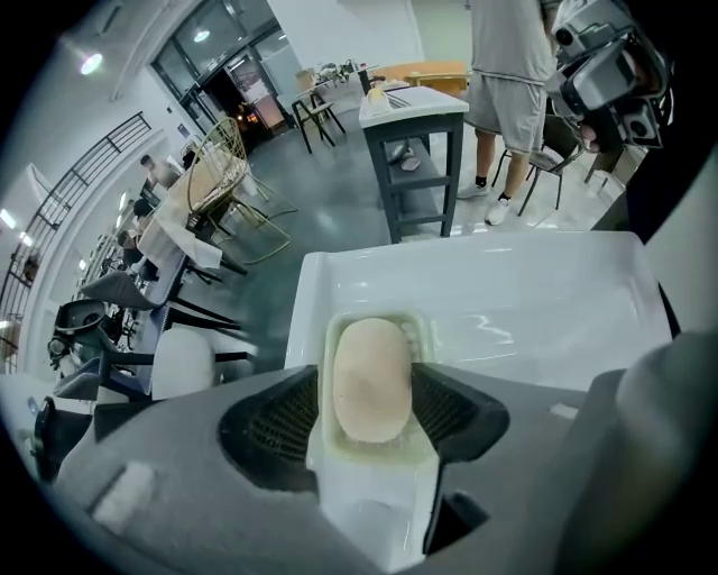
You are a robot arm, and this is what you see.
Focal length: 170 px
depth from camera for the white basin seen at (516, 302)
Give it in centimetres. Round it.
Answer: 12 cm
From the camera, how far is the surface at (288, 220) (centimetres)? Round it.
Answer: 118 cm
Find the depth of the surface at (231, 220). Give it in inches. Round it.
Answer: 62 in
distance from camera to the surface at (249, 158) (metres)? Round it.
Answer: 2.84 m
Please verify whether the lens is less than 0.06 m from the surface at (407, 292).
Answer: no
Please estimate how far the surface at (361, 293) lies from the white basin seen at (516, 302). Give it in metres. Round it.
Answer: 0.15 m
